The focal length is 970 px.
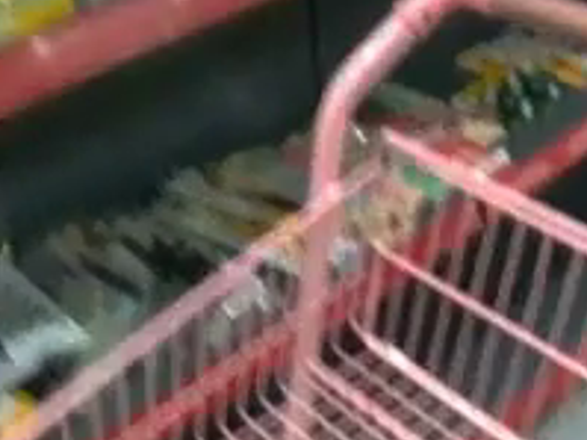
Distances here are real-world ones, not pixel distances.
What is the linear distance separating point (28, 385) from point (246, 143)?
478 mm

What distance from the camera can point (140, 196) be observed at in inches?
47.23

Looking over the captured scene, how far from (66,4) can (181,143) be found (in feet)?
1.591

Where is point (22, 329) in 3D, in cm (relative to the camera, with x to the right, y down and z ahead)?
(-26.2, 10.5, 93.3)

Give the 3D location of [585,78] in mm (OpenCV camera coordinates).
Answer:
(399, -195, 1335)

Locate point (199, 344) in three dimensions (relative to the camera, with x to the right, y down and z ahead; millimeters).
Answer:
(-98, 127, 1001)

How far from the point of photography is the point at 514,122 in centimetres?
127.3

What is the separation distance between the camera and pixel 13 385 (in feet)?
2.997

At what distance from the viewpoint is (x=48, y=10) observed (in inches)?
28.53

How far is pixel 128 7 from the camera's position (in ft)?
2.443

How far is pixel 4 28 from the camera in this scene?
0.707 meters

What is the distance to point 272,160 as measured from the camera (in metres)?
1.216

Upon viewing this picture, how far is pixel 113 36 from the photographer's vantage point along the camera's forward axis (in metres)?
0.744

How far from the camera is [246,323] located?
1.032 m
